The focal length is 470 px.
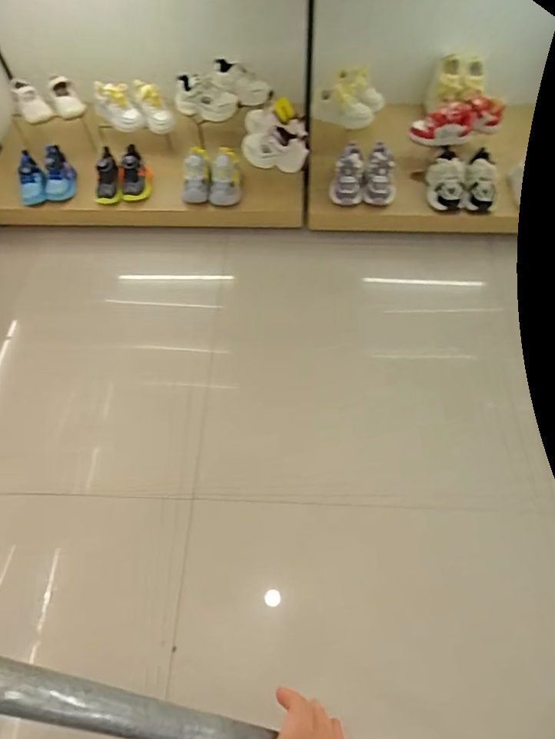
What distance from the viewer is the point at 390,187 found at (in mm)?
1310

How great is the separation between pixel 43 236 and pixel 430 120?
1195mm

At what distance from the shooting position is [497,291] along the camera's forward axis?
6.041 feet

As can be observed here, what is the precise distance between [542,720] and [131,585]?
817 millimetres

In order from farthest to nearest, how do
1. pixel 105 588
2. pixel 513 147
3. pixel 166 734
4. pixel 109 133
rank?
pixel 109 133, pixel 513 147, pixel 105 588, pixel 166 734

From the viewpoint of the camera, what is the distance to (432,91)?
1506 millimetres

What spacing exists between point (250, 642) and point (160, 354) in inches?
45.63

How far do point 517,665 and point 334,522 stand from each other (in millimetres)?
421

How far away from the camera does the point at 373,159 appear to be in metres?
1.280

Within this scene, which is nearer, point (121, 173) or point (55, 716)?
point (55, 716)

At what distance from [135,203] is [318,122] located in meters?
0.587

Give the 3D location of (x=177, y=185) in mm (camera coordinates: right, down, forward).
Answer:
(-290, -533, 1364)

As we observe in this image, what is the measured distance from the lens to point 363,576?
1.003m

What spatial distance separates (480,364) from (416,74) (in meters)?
1.188

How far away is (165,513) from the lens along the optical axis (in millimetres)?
1054

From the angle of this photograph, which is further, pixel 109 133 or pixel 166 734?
pixel 109 133

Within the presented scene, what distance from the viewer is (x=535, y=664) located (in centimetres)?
88.4

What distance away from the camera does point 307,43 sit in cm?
126.2

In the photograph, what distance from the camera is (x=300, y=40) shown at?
4.003 ft

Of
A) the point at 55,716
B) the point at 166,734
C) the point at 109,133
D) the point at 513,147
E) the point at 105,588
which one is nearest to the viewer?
the point at 55,716

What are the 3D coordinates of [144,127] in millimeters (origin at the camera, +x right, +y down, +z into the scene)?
(-406, -743, 1446)

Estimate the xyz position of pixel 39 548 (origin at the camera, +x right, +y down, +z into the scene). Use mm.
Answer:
(-525, 395, 1042)

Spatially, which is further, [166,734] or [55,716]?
[166,734]
